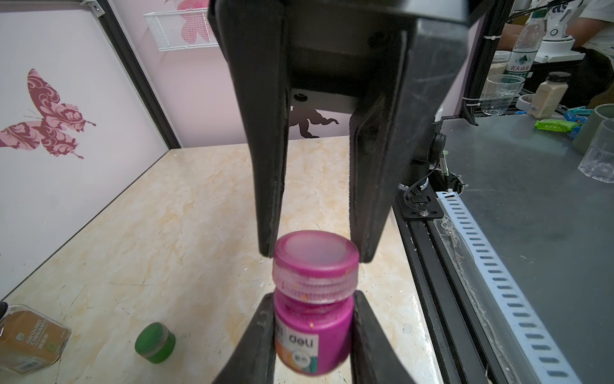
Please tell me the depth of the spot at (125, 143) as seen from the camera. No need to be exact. The spot at (125, 143) lies at roughly 65 cm from the camera.
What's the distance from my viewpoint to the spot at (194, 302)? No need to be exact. Looking through the camera, the spot at (194, 302) is about 33 cm away.
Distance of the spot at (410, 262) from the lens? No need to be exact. Along the camera's viewing axis, the spot at (410, 262) is 35 cm out.
